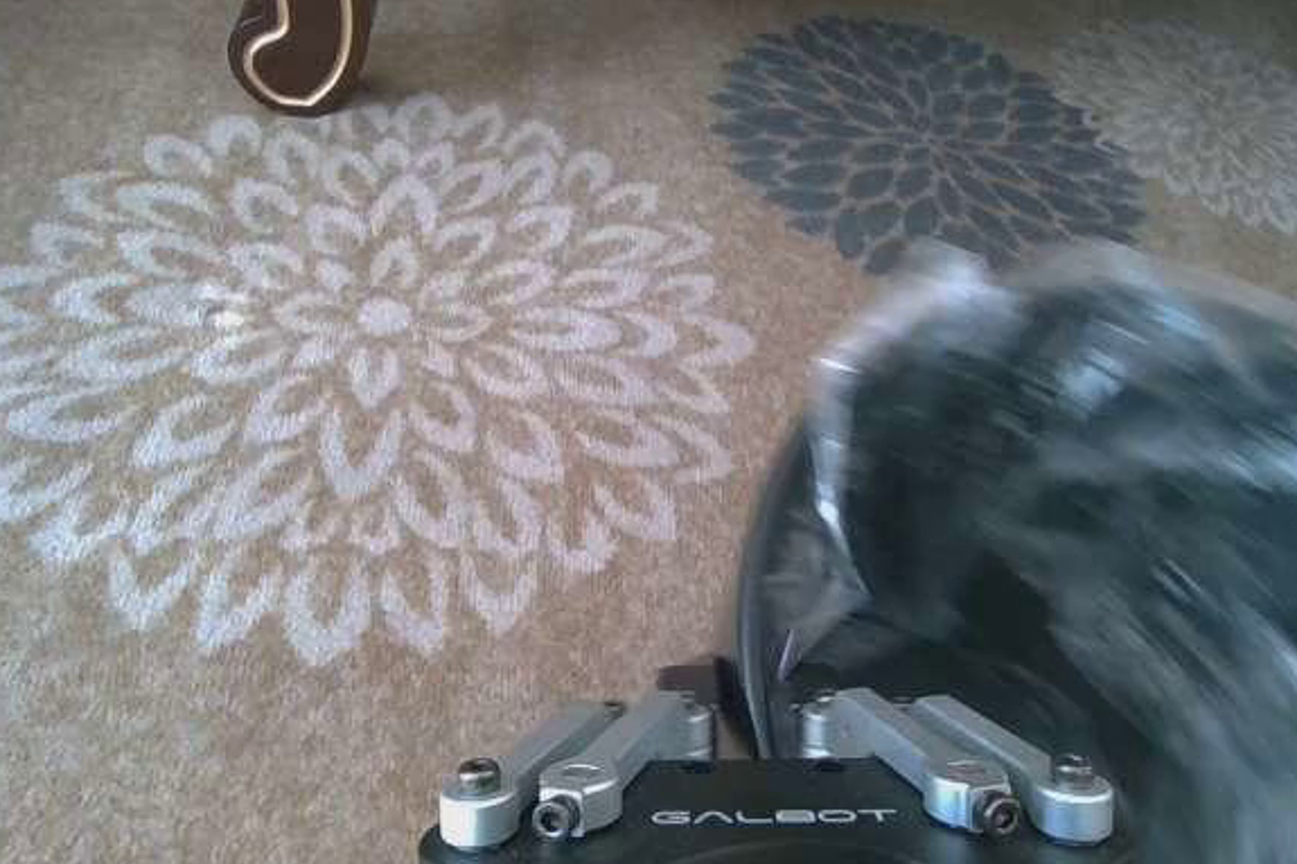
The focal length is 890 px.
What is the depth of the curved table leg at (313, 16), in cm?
61.0
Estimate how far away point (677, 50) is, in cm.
75.9
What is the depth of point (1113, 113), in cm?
83.4
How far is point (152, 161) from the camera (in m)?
0.578
